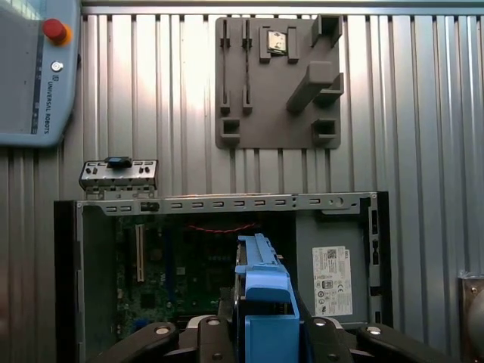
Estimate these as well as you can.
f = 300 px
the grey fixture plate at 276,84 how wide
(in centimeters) 20.4 centimeters wide.
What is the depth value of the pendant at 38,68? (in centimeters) Roughly 45.5 centimeters.
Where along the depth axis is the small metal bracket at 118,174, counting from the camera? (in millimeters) 355 millimeters or so.
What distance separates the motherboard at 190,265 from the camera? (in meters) Roughly 0.468 meters from the viewpoint.
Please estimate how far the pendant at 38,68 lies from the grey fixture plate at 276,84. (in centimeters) 37.3 centimeters or so.
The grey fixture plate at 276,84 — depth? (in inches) Somewhere near 19.5 inches.
